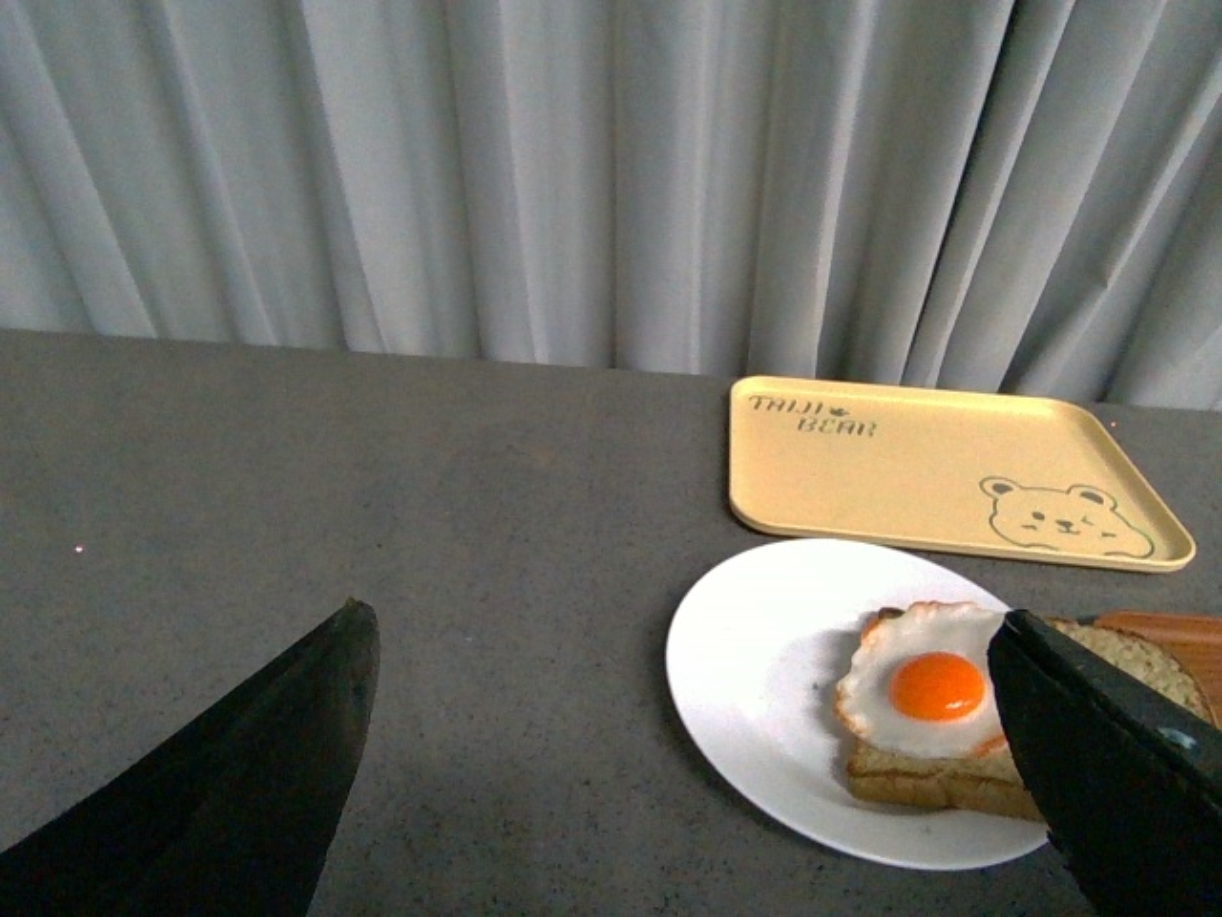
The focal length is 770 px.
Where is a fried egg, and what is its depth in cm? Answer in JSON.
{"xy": [913, 696], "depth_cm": 35.3}
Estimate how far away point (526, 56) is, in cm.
59.1
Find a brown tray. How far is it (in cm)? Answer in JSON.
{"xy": [961, 472], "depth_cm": 58.3}
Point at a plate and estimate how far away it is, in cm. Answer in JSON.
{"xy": [760, 640], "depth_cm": 42.1}
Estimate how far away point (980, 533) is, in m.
0.518
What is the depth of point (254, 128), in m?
0.661
